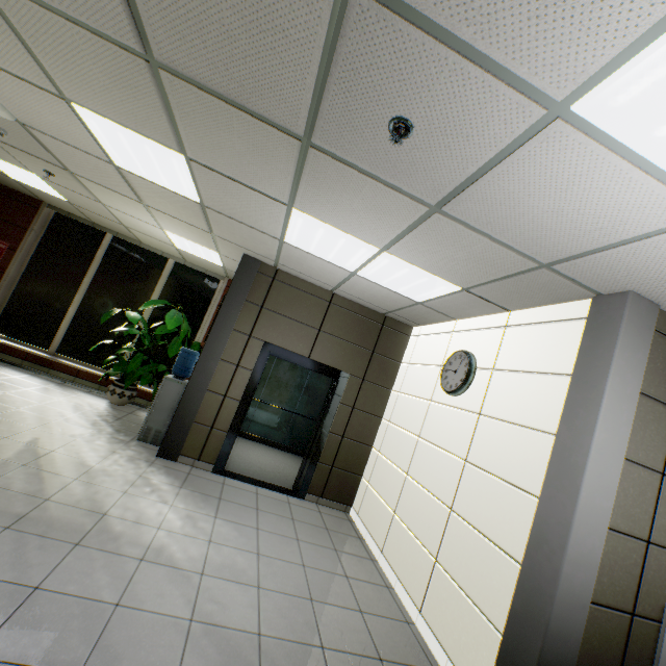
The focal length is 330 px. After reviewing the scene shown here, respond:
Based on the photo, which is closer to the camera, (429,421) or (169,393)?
(429,421)

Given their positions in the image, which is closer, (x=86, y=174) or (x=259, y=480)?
(x=86, y=174)

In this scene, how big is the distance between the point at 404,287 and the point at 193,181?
264cm

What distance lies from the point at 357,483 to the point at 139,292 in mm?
6204

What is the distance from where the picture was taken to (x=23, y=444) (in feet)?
12.4

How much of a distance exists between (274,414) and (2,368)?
5.12m

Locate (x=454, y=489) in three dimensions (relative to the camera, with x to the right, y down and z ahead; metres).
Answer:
(1.25, 1.61, 3.43)

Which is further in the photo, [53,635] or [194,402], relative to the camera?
[194,402]

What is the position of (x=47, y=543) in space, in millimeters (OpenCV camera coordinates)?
(-2156, 1591, 2514)

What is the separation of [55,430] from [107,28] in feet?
15.2

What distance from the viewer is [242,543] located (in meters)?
3.47

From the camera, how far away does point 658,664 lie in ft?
7.53

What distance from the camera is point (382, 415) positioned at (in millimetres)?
5676

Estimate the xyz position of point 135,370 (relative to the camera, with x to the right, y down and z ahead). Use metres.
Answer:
(-3.82, 0.74, 6.45)

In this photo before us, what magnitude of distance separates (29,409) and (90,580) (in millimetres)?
3665

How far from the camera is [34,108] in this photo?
10.3 ft

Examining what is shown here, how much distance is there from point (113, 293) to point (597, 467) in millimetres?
8633

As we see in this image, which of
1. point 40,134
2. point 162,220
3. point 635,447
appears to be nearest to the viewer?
point 635,447

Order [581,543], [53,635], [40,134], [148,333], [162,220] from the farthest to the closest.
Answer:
[148,333], [162,220], [40,134], [581,543], [53,635]

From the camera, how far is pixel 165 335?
25.0 feet

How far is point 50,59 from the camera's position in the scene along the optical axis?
2.34 metres

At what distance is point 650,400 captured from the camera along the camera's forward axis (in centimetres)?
249

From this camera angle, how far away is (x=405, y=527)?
395 centimetres
